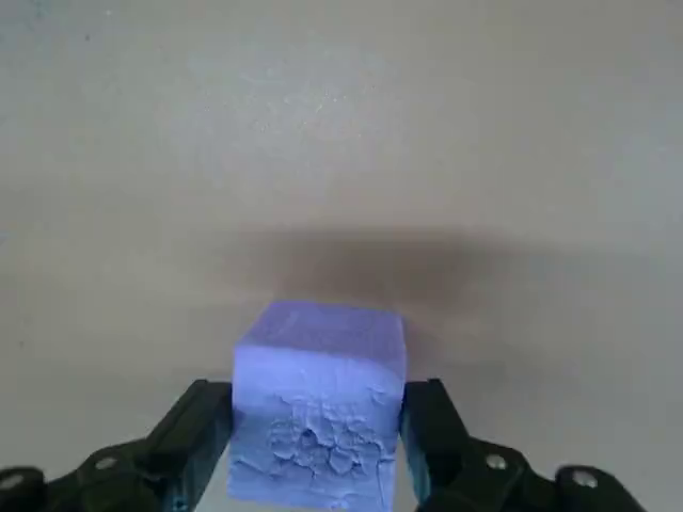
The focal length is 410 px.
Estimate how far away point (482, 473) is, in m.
0.091
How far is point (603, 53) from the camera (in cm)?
16.8
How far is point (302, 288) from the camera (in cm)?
19.2
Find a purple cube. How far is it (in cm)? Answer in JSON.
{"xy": [318, 376], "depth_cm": 12.7}
